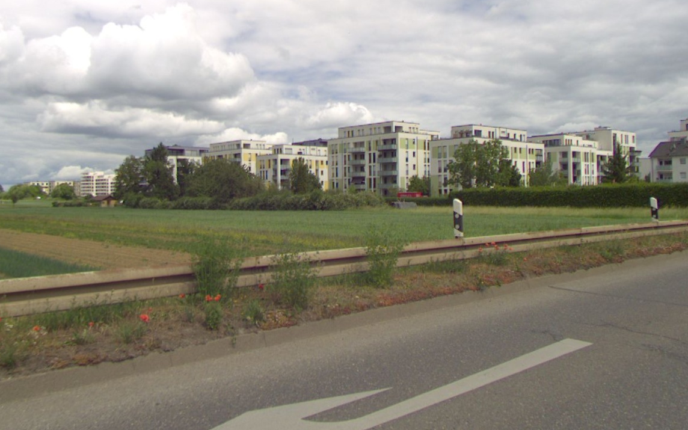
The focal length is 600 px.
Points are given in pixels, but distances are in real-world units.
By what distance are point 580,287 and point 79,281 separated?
14293 millimetres

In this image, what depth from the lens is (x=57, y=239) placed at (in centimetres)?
3626

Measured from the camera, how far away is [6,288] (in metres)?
16.4

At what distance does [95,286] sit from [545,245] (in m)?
11.4

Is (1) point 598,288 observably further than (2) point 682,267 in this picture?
No

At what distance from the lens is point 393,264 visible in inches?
312

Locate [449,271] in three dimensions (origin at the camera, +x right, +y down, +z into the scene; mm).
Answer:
(1371, 717, 8337)

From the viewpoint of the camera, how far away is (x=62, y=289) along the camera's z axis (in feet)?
48.8

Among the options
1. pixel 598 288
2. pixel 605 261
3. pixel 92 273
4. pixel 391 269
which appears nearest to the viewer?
pixel 391 269

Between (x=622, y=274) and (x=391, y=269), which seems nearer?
(x=391, y=269)

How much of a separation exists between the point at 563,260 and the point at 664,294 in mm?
1670

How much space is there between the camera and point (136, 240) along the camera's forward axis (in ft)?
115

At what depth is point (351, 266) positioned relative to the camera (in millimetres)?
7498

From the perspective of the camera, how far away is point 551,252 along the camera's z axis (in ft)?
34.1

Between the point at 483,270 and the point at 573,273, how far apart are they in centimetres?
209

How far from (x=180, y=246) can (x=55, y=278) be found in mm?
12546

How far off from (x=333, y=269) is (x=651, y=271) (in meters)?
6.53

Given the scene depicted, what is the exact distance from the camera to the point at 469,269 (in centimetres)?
871

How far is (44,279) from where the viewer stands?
18.7 metres

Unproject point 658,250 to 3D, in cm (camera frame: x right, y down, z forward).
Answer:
(616, 65, 1300)

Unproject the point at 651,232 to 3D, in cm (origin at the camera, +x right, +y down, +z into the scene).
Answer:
(668, 33, 1439)

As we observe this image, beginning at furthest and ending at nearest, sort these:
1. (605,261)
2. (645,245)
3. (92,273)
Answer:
1. (92,273)
2. (645,245)
3. (605,261)
